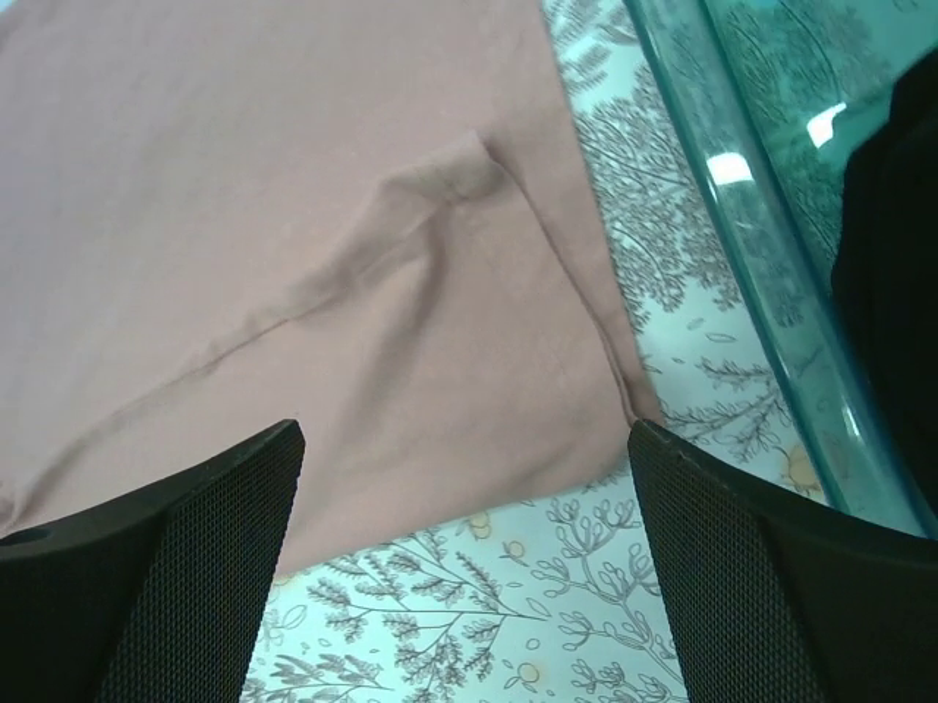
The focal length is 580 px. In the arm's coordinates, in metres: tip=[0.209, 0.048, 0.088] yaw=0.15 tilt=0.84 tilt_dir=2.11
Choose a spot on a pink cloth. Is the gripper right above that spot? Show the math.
Pink cloth: pixel (197, 296)
Where the gripper would land: (550, 384)
Error right in the picture ≈ -0.183 m
Error up in the picture ≈ 0.035 m
Picture right, in the arm's axes = (cos(yaw), sin(yaw)) = (cos(0.15), sin(0.15)) = (0.989, 0.149)
Picture up, in the arm's axes = (-sin(yaw), cos(yaw)) = (-0.149, 0.989)
Move = error right × picture right + error up × picture up = -0.183 × (0.989, 0.149) + 0.035 × (-0.149, 0.989) = (-0.186, 0.007) m
Target = tip + move = (0.209, 0.048) + (-0.186, 0.007) = (0.023, 0.055) m
Distance to move = √((-0.186)² + 0.007²) = 0.186 m
Lined up (within 0.02 m)? 0.186 ≥ 0.02, so no
